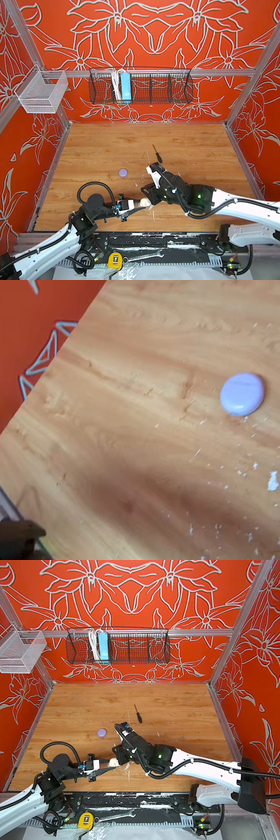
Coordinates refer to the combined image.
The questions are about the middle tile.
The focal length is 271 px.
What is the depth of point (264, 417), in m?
0.310
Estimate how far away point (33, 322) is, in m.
0.556
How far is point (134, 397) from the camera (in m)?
0.412
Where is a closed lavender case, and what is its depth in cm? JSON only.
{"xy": [242, 393], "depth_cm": 31.1}
